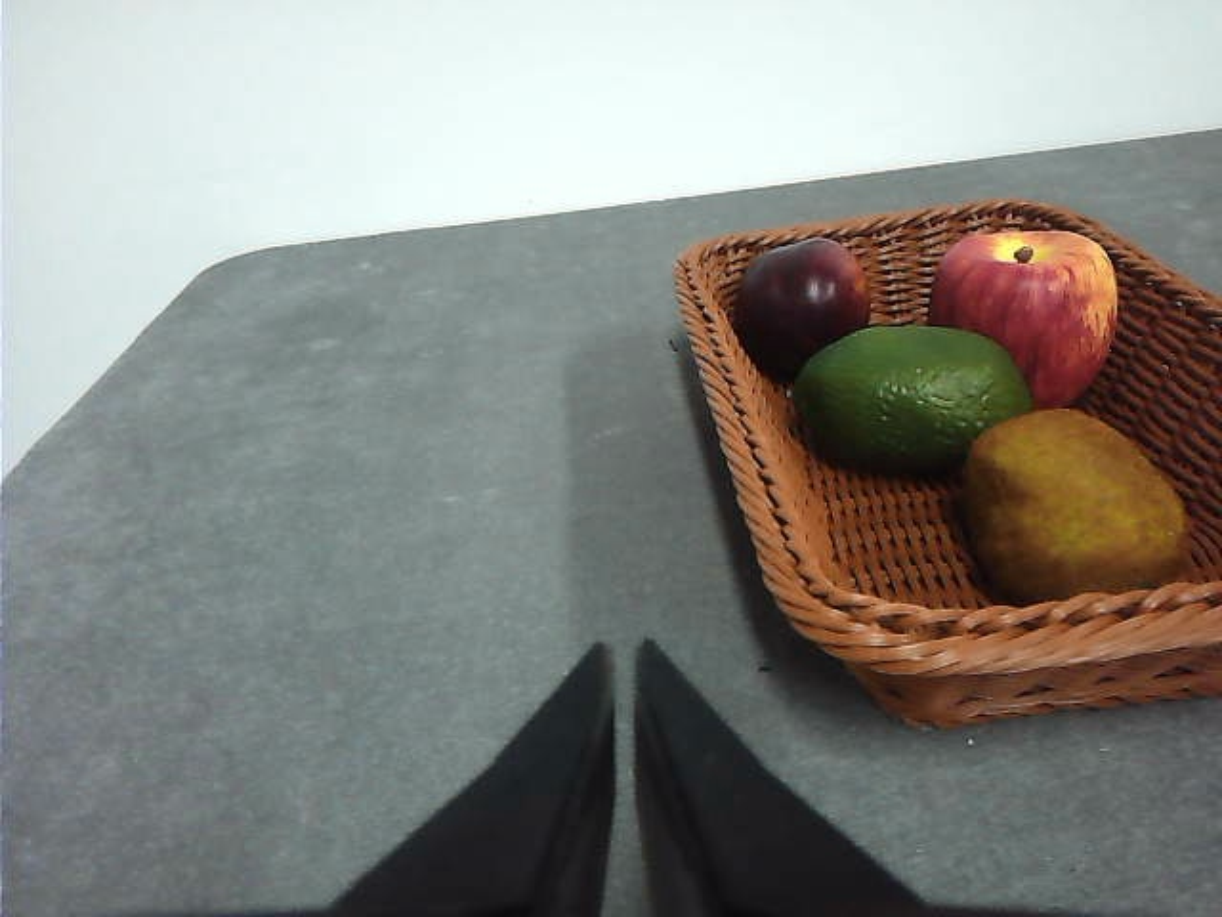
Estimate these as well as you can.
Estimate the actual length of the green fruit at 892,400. 3.3 inches
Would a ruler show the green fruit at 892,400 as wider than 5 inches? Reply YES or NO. NO
